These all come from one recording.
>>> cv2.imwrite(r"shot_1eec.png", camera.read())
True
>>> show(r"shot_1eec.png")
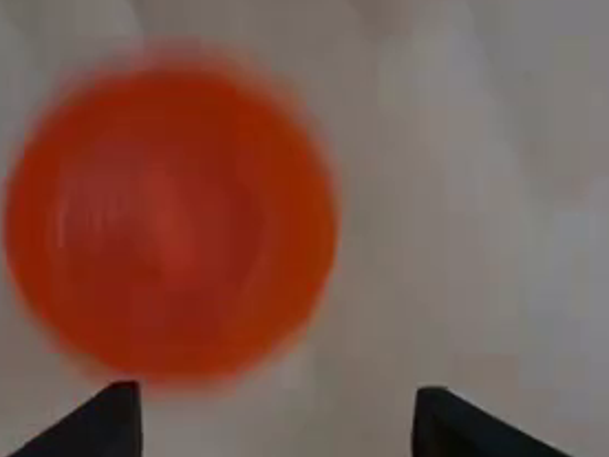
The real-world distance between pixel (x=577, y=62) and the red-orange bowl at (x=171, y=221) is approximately 0.200 m.
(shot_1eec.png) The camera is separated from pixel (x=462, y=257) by 0.333 m.
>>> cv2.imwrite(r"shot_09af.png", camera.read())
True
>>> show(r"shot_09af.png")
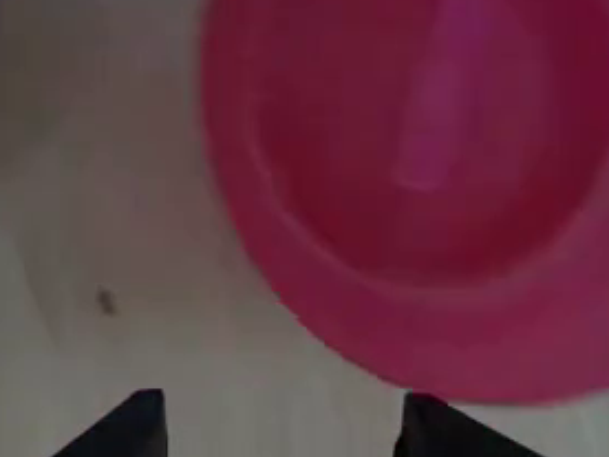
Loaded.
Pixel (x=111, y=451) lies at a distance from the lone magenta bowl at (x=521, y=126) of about 0.136 m.
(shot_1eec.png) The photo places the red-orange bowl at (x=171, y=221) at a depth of 0.290 m.
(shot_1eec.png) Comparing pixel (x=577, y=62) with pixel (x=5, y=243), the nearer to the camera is pixel (x=5, y=243).
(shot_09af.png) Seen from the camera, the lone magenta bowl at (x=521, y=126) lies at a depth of 0.181 m.
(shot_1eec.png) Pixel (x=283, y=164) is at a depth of 0.306 m.
